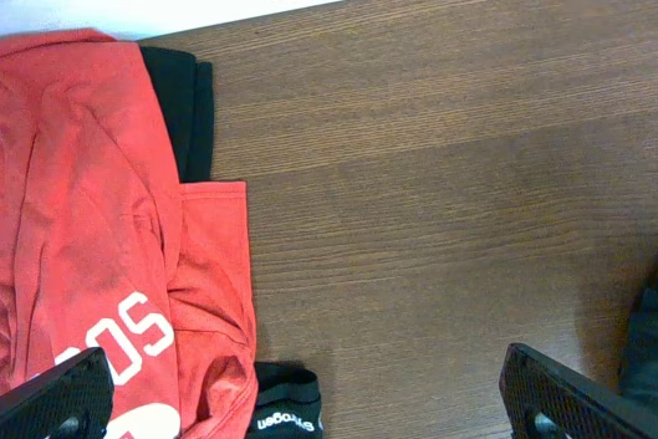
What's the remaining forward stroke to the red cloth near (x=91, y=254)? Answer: 21 cm in the pointing direction.
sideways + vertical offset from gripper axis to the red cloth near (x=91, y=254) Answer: It's 18 cm to the left and 9 cm down.
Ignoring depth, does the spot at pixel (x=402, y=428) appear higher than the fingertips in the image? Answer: No.
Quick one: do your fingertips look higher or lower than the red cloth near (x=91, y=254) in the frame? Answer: In the frame, the fingertips appear lower than the red cloth near (x=91, y=254).
